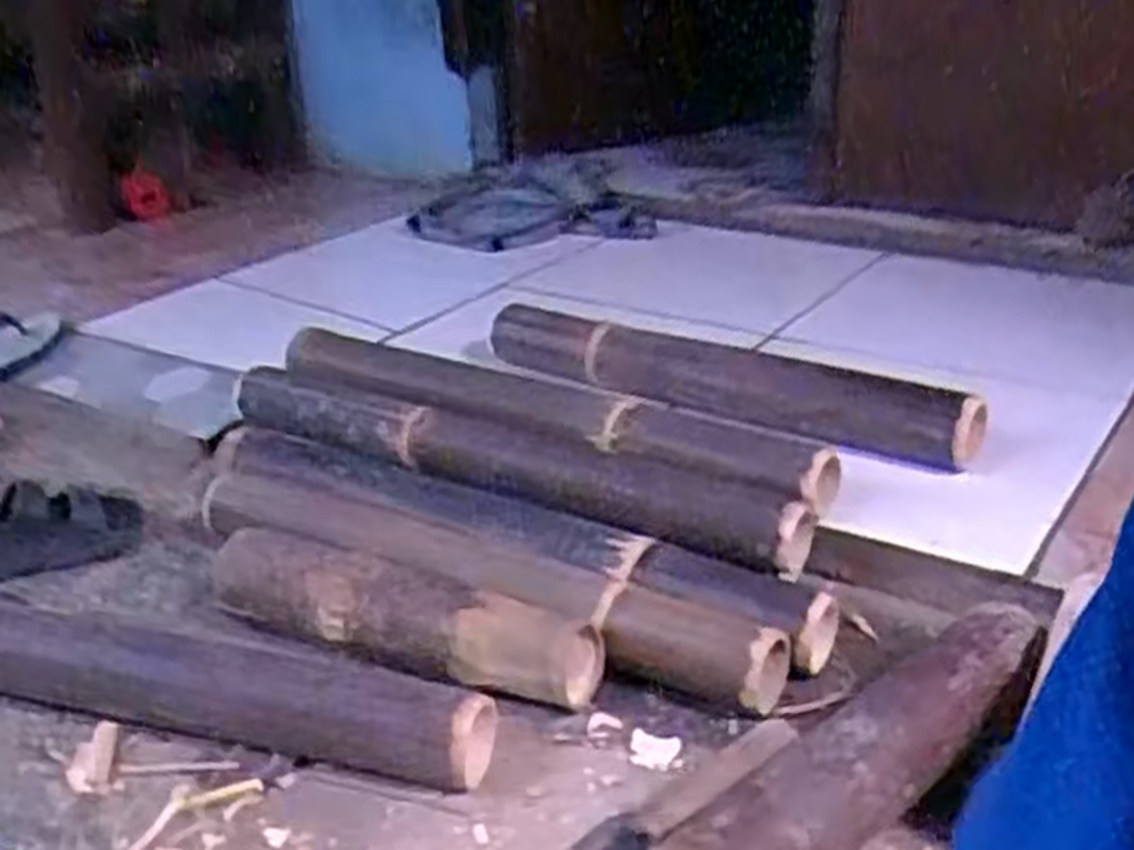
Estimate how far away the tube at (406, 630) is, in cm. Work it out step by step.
Edges: (213, 561), (602, 677)
True span ~ 31.5 cm
Apparent span = sqrt((602 - 213)**2 + (677 - 561)**2) = 406 px
Focal length ~ 1210 px
Distance from the camera = focal length * true span / apparent span = 1210 * 31.5 / 406 = 93.9 cm
